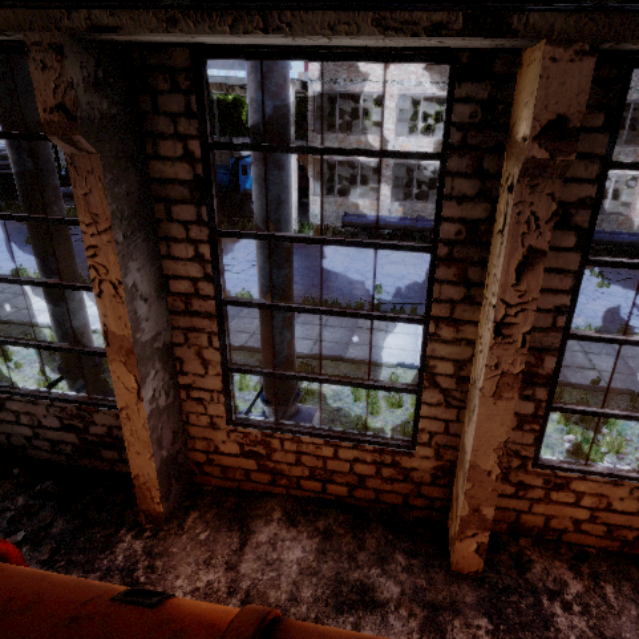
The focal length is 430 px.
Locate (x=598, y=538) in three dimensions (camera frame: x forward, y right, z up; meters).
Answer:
(6.16, 4.11, -3.20)

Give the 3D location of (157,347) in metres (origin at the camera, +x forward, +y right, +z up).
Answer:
(6.04, -2.16, -0.35)

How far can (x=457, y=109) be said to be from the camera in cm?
420

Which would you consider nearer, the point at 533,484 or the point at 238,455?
the point at 533,484

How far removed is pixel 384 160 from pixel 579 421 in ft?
57.0

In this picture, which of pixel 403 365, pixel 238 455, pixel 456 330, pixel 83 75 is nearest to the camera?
pixel 83 75

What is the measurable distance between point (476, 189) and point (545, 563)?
5.35 m

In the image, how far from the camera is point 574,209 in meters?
4.34

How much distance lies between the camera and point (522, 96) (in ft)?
11.9

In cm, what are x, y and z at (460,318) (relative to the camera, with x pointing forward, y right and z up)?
(520, 178, 3)

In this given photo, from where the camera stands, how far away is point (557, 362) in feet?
17.0

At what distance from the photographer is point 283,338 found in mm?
7197

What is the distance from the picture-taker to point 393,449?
6.32 m

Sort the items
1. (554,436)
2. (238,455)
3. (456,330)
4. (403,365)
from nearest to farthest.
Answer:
(456,330), (238,455), (554,436), (403,365)

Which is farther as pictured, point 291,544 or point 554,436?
point 554,436

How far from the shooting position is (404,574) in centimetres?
594

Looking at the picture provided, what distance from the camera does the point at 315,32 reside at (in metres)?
3.39

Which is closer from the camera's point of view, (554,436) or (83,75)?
(83,75)

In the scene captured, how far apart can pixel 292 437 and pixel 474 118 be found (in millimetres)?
5023

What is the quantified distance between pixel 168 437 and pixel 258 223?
3.41 m

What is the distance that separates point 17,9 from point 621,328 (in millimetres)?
15763

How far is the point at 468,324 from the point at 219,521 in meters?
4.72

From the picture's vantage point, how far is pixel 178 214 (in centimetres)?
551
